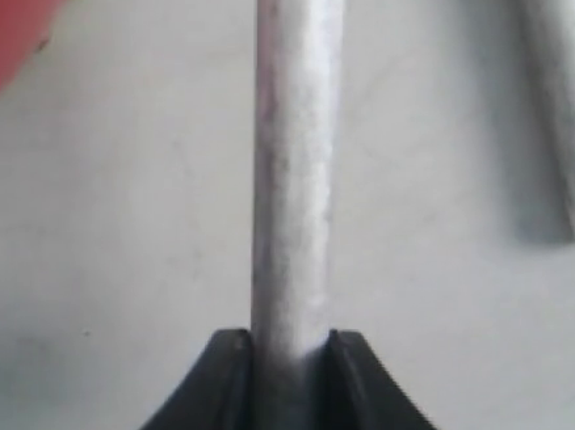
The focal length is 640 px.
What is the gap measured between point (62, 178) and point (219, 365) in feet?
0.238

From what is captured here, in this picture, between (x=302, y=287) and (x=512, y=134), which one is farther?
(x=512, y=134)

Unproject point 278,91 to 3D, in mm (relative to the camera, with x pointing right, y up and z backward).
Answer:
(-1, 18, -94)

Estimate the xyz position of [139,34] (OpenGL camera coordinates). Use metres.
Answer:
(-0.033, 0.040, -0.143)

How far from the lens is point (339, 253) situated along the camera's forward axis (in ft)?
0.509

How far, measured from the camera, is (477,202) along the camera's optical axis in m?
0.153

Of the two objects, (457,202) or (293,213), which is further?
(457,202)

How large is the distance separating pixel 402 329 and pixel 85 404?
0.265 feet

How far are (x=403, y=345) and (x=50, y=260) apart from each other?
88mm

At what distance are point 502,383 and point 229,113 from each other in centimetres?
9.6

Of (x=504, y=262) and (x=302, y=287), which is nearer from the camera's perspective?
(x=302, y=287)

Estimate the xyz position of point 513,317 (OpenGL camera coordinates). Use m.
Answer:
(0.056, -0.025, -0.160)

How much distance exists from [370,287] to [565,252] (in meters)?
0.047

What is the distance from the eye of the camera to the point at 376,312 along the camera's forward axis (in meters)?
0.159

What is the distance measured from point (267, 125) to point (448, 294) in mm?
82

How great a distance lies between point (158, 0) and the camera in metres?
0.141

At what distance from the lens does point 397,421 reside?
0.280 ft

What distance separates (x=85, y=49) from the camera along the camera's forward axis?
0.143 meters

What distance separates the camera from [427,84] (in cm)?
14.7

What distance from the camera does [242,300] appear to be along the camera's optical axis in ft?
0.517

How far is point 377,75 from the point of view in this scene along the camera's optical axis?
14.6 centimetres
